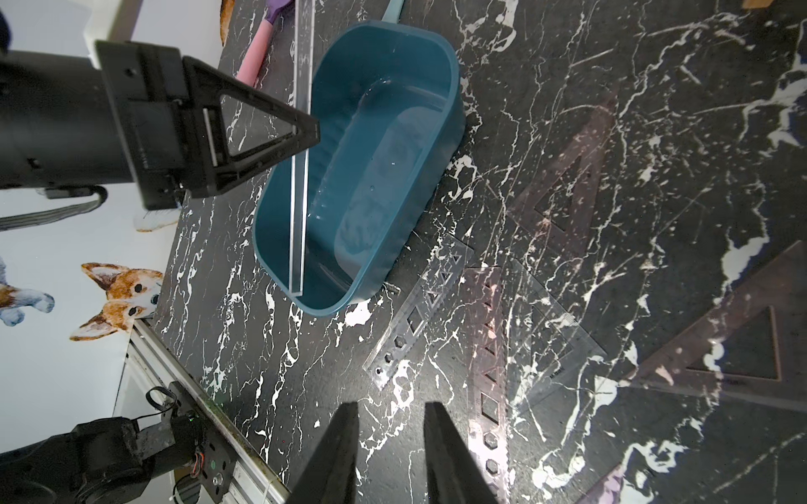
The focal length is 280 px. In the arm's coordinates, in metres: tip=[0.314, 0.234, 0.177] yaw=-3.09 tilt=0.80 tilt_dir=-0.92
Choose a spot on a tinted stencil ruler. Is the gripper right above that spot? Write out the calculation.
Tinted stencil ruler: pixel (488, 370)
Where the gripper would land: (499, 352)
Offset right in the picture: about -0.010 m
Offset up in the picture: about -0.015 m
Picture right, in the arm's axes = (cos(yaw), sin(yaw)) = (cos(-3.09), sin(-3.09)) = (-0.999, -0.052)
Picture up, in the arm's axes = (-sin(yaw), cos(yaw)) = (0.052, -0.999)
Move = offset right * picture right + offset up * picture up = -0.010 * (-0.999, -0.052) + (-0.015) * (0.052, -0.999) = (0.009, 0.016) m
New position = tip + move = (0.314, 0.234) + (0.009, 0.016) = (0.323, 0.250) m
Length of the move = sqrt(0.009^2 + 0.016^2) = 0.018 m
Lined up (within 0.02 m)? 0.018 < 0.02, so yes
